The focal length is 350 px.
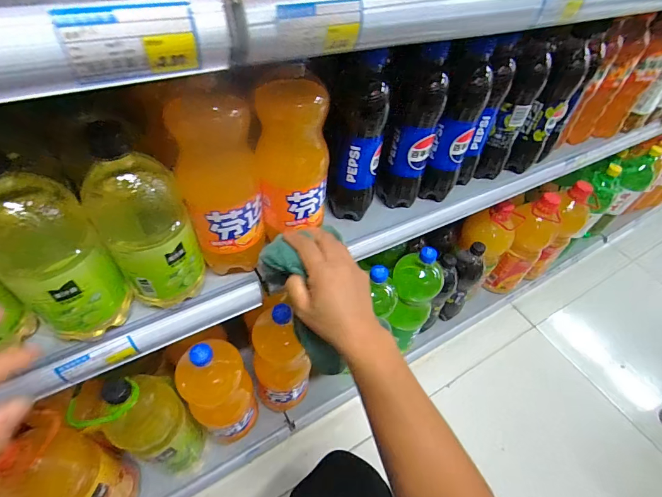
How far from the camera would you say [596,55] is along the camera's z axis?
1.766 ft

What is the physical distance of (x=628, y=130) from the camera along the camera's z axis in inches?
30.08

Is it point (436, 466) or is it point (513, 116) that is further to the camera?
point (513, 116)

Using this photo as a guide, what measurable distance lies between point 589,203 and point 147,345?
1.022 meters

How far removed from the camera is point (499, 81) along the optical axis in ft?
1.575

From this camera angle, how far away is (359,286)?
373 millimetres

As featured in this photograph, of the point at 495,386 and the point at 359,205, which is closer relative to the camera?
the point at 359,205

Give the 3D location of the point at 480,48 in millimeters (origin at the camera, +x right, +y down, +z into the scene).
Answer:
(178, -239, 420)

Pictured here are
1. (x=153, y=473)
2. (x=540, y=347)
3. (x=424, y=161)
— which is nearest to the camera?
(x=424, y=161)

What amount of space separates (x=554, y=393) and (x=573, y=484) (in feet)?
0.705

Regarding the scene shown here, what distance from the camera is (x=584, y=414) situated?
36.50 inches

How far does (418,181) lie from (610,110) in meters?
0.485

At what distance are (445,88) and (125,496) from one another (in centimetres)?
78.1

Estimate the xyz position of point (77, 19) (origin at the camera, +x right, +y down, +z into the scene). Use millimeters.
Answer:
(-131, -118, 182)

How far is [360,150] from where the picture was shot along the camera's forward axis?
433mm

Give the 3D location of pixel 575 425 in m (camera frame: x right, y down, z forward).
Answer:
(0.648, 0.469, 0.934)

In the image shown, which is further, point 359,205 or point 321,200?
point 359,205

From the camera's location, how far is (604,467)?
0.838m

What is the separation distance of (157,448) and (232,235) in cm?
36.0

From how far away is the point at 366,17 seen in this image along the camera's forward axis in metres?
0.263

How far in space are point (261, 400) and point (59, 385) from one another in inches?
16.99

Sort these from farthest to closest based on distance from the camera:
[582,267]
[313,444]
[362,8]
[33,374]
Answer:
1. [582,267]
2. [313,444]
3. [33,374]
4. [362,8]

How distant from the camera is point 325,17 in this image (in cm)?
24.7
